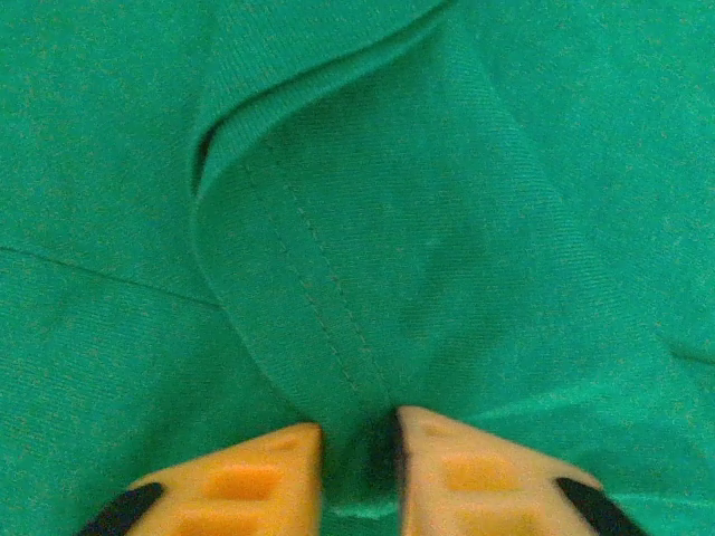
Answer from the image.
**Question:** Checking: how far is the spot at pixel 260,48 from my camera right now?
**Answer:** 0.077 m

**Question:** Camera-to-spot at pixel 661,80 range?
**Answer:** 0.089 m

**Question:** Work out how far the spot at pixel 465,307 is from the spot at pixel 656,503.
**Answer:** 0.069 m

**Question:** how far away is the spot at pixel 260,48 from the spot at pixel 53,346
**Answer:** 0.070 m

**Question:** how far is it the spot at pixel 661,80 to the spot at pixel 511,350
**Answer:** 0.064 m

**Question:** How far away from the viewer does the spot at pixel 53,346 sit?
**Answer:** 0.087 m

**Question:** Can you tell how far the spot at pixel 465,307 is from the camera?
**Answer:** 0.092 m

